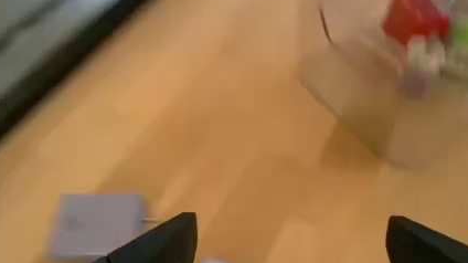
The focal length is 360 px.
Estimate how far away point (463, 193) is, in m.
0.281
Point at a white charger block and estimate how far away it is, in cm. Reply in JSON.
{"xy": [100, 218], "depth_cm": 23.9}
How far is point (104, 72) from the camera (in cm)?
34.0
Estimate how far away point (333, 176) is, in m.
0.287
